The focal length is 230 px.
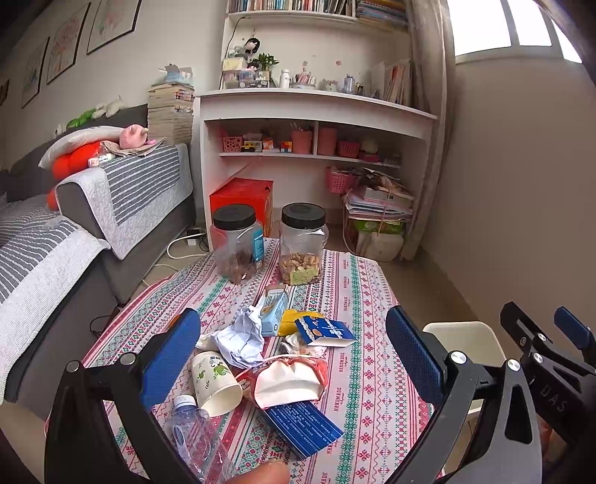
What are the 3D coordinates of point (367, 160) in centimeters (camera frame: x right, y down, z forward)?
(38.1, -44.2, 107.8)

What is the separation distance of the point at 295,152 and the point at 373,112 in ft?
1.579

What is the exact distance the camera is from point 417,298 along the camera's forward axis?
0.869 m

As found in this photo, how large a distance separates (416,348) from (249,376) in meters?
0.253

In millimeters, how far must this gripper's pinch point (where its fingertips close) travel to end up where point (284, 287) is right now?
329

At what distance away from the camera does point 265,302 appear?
0.438m

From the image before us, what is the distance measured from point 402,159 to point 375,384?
3.745ft

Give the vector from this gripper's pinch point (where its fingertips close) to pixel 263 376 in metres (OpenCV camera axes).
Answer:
(-0.037, 0.124, 0.116)

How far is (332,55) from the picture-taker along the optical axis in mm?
957

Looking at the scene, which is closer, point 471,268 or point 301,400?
point 301,400

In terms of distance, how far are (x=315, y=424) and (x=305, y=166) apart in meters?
1.284

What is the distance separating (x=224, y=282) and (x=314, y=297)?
0.216 m

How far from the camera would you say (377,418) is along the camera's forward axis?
255 millimetres

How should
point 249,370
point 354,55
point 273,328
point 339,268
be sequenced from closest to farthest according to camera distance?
point 249,370 < point 273,328 < point 339,268 < point 354,55

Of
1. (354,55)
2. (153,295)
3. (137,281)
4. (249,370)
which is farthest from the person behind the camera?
(354,55)

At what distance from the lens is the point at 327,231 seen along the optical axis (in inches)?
19.44

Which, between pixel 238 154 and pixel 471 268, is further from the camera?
pixel 238 154

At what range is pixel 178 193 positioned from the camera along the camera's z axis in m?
1.046

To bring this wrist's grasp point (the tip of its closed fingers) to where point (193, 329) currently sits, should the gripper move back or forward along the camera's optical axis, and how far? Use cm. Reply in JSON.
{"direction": "back", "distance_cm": 3.4}

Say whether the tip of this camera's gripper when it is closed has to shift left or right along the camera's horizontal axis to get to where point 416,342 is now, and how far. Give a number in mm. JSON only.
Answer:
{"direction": "right", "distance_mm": 50}

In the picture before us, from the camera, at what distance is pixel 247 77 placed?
2.966 feet

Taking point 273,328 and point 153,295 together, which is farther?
point 153,295

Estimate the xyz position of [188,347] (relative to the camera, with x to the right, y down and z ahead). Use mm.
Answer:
(-48, 47, 90)

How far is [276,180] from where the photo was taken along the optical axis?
1331mm

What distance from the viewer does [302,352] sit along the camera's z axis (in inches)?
13.64

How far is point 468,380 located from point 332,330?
0.343m

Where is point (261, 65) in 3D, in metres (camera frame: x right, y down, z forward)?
(-0.176, -0.984, 0.948)
